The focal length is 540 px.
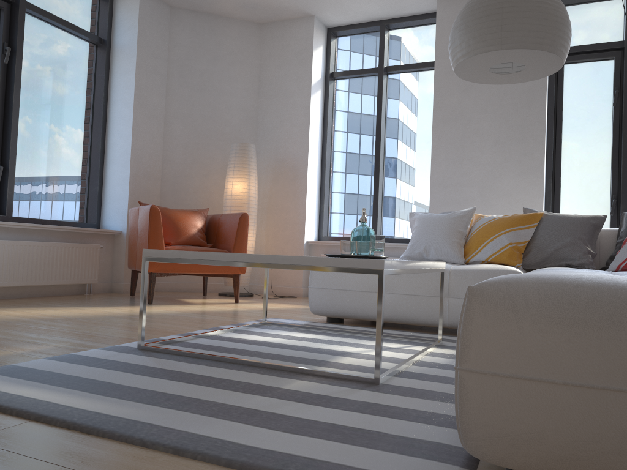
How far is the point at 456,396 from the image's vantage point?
111 centimetres

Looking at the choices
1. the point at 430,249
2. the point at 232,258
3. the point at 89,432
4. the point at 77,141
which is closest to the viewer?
the point at 89,432

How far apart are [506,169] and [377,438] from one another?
405cm

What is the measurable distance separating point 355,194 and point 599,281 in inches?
194

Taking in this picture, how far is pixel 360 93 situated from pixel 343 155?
2.32 ft

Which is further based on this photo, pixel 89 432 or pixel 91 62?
pixel 91 62

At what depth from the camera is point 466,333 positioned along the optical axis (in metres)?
1.10

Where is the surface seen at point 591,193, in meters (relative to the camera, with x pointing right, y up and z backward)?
(2.56, 0.38, -5.01)

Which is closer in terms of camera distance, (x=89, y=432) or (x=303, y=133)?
(x=89, y=432)

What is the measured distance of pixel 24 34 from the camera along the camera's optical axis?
456cm

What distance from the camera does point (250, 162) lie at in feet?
18.0

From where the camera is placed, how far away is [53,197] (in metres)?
5.01

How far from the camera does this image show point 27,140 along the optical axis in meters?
4.76

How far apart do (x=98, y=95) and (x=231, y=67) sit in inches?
56.3

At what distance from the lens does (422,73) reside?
574cm

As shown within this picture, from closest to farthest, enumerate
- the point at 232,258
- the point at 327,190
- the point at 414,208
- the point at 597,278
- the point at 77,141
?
the point at 597,278 < the point at 232,258 < the point at 77,141 < the point at 414,208 < the point at 327,190

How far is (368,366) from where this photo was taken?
2185mm

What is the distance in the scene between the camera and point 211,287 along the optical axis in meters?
5.80

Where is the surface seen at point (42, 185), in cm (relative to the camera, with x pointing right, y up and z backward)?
(-245, 45, -490)

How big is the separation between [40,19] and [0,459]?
4756 mm

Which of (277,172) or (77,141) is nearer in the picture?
(77,141)

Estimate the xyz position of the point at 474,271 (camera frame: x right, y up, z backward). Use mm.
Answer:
(950, -215, -3209)

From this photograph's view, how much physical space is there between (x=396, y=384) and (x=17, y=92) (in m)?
4.17
